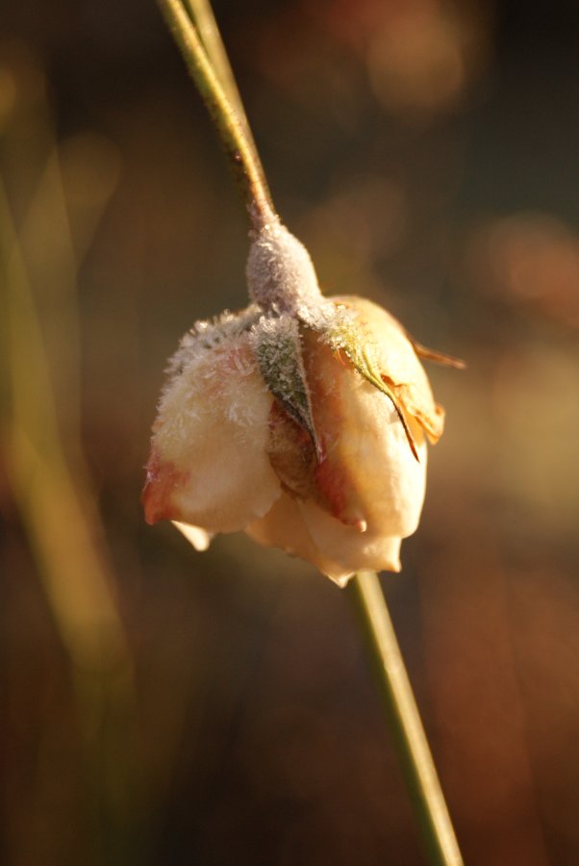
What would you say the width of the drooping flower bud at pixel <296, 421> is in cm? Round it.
3
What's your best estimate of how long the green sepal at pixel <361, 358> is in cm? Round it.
2
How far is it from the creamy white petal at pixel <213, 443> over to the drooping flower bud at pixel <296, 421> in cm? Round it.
1
